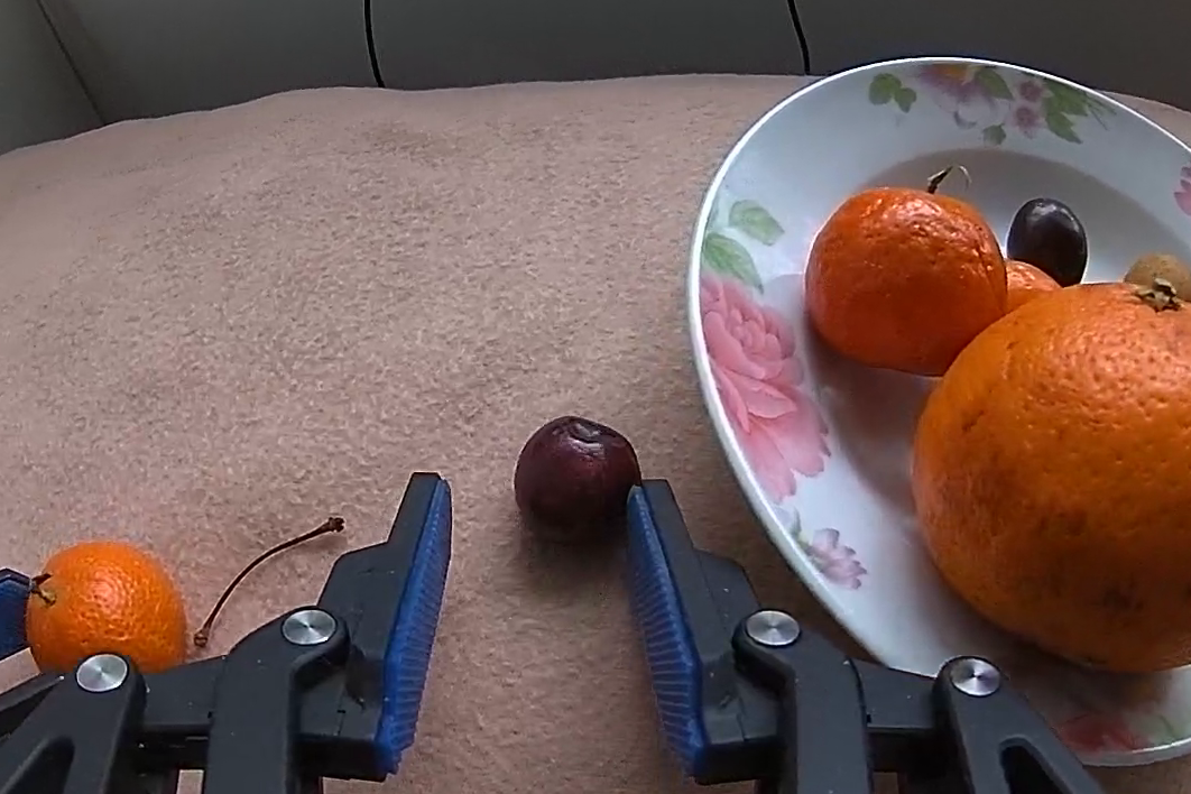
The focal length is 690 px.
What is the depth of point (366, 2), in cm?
34.9
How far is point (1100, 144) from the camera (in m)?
0.143
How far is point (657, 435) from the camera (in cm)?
14.4
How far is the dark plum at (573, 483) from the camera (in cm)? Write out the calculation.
True span ≈ 2.4 cm
Edge pixels: (551, 540), (597, 423)
Span in the image = sqrt((597 - 551)^2 + (540 - 423)^2) = 126 px
Depth = focal length * true span / span in the image = 690 * 2.4 / 126 = 13.1 cm
